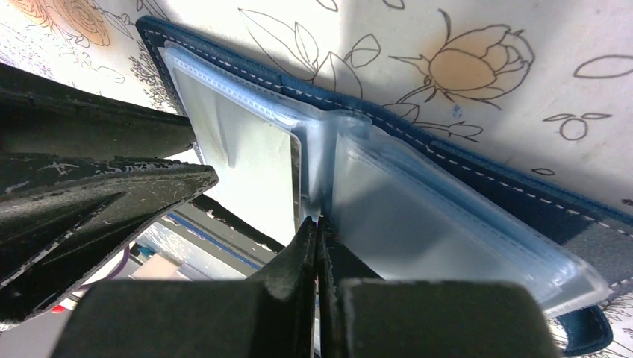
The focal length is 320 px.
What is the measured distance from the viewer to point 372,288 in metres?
0.033

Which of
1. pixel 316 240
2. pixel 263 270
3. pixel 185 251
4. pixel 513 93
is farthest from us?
pixel 185 251

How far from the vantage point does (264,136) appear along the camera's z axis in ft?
0.354

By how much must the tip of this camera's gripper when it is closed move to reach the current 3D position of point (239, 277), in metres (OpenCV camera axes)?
(-0.090, 0.091, 0.220)

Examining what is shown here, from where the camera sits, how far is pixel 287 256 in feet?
0.312

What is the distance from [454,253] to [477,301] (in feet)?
0.206

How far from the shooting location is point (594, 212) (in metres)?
0.074

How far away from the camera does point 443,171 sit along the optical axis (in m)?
0.082

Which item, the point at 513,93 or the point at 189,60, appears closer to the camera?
the point at 513,93

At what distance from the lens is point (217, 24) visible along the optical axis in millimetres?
92

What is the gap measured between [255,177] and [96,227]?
59mm

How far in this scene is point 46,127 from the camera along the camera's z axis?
0.333ft

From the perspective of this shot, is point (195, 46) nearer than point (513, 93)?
No

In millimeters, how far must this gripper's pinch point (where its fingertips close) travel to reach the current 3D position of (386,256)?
45

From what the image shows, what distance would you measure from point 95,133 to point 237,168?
0.052m

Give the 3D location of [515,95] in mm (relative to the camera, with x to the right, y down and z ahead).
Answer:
(40, -18, 66)

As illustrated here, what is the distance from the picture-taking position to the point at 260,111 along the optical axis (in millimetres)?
98

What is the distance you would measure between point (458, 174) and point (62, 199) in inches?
4.25

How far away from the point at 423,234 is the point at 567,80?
0.166 ft

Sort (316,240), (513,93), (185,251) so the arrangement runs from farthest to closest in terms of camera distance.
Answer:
(185,251) > (316,240) > (513,93)

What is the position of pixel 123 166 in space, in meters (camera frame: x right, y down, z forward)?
(-0.061, -0.005, 0.100)

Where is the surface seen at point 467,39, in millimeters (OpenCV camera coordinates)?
(29, -28, 62)

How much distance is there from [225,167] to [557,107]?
11.9 centimetres

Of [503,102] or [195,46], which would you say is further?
[195,46]

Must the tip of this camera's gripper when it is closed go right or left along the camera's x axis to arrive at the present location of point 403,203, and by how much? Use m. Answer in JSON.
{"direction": "right", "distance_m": 0.024}

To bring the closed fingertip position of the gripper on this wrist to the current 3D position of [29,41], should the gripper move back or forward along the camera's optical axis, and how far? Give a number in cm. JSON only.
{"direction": "forward", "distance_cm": 2.0}

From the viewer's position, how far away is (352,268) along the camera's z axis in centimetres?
8.5
